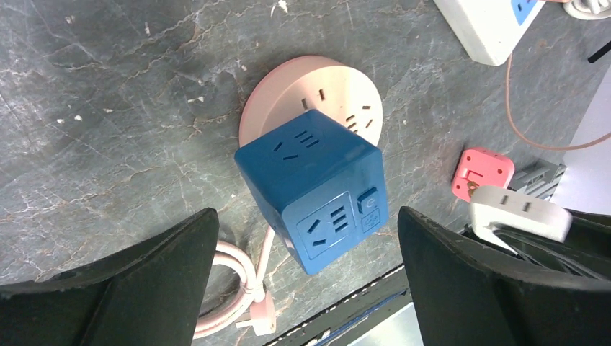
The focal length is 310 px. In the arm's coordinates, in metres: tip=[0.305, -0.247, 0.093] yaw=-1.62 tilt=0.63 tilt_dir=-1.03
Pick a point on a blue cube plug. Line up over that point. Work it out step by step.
Blue cube plug: at (310, 166)
Going straight down, the gripper lands at: (306, 213)
Offset right in the picture ≈ 0.008 m
Offset up in the picture ≈ 0.018 m
Picture right, in the arm's axes = (cos(yaw), sin(yaw)) = (cos(-1.62), sin(-1.62)) = (-0.049, -0.999)
Picture up, in the arm's axes = (-sin(yaw), cos(yaw)) = (0.999, -0.049)
Move = offset right × picture right + offset up × picture up = 0.008 × (-0.049, -0.999) + 0.018 × (0.999, -0.049) = (0.018, -0.009) m
New position = tip + move = (0.305, -0.247) + (0.018, -0.009) = (0.323, -0.256) m
Length of the move = √(0.018² + (-0.009)²) = 0.02012 m
Lined up already (within 0.02 m)? 0.02012 ≥ 0.02, so no
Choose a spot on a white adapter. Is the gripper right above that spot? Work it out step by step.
White adapter: at (501, 207)
Going straight down, the gripper lands at: (306, 213)
Offset right in the picture ≈ 0.127 m
Offset up in the picture ≈ -0.028 m
Picture right, in the arm's axes = (cos(yaw), sin(yaw)) = (cos(-1.62), sin(-1.62)) = (-0.049, -0.999)
Picture up, in the arm's axes = (-sin(yaw), cos(yaw)) = (0.999, -0.049)
Move = offset right × picture right + offset up × picture up = 0.127 × (-0.049, -0.999) + (-0.028) × (0.999, -0.049) = (-0.034, -0.126) m
New position = tip + move = (0.305, -0.247) + (-0.034, -0.126) = (0.271, -0.373) m
Length of the move = √((-0.034)² + (-0.126)²) = 0.131 m
Lined up (within 0.02 m)? 0.131 ≥ 0.02, so no
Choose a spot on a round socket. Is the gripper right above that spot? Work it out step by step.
Round socket: at (313, 83)
Going straight down, the gripper lands at: (306, 213)
Offset right in the picture ≈ 0.037 m
Offset up in the picture ≈ 0.045 m
Picture right, in the arm's axes = (cos(yaw), sin(yaw)) = (cos(-1.62), sin(-1.62)) = (-0.049, -0.999)
Picture up, in the arm's axes = (-sin(yaw), cos(yaw)) = (0.999, -0.049)
Move = offset right × picture right + offset up × picture up = 0.037 × (-0.049, -0.999) + 0.045 × (0.999, -0.049) = (0.043, -0.039) m
New position = tip + move = (0.305, -0.247) + (0.043, -0.039) = (0.348, -0.286) m
Length of the move = √(0.043² + (-0.039)²) = 0.058 m
Lined up (within 0.02 m)? 0.058 ≥ 0.02, so no
